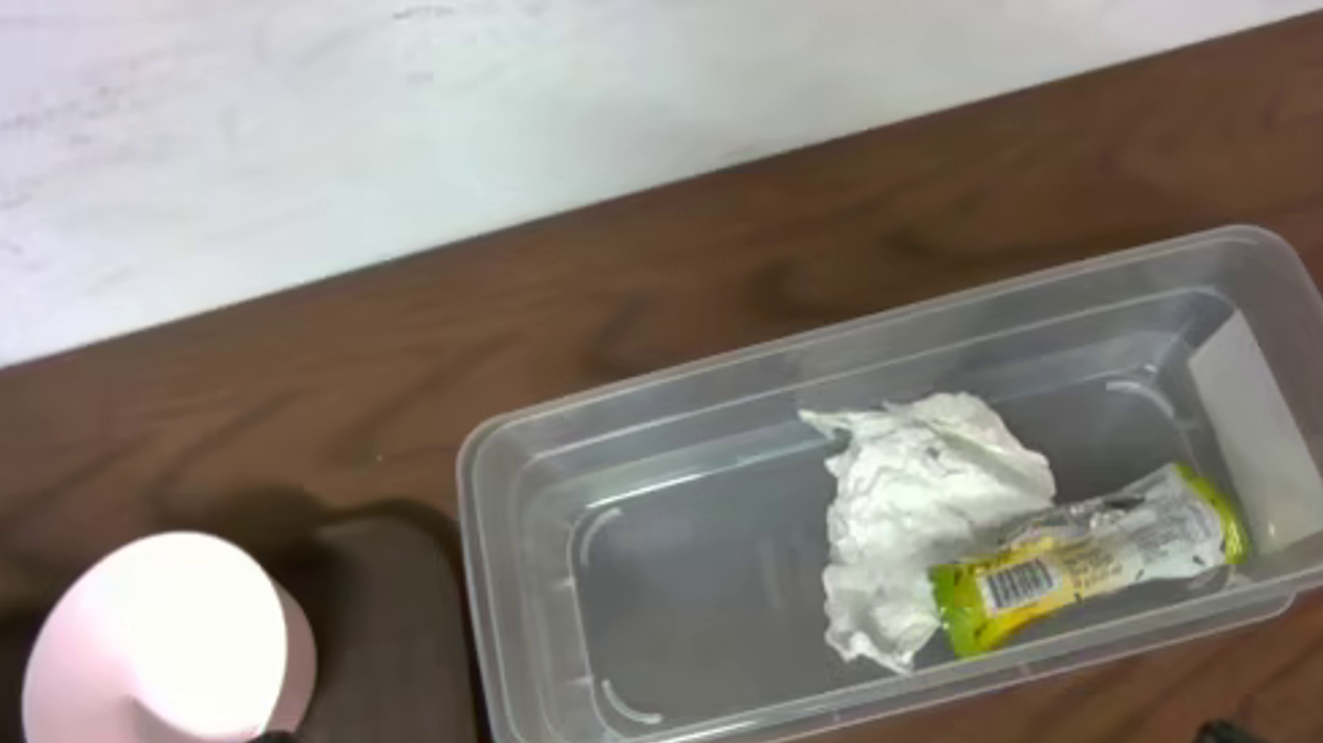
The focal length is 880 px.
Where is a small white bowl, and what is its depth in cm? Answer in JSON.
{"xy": [174, 654], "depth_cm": 41.3}
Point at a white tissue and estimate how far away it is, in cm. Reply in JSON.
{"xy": [939, 475], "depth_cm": 37.8}
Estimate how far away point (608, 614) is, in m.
0.405
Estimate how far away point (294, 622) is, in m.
0.386
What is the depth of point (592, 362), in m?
0.451
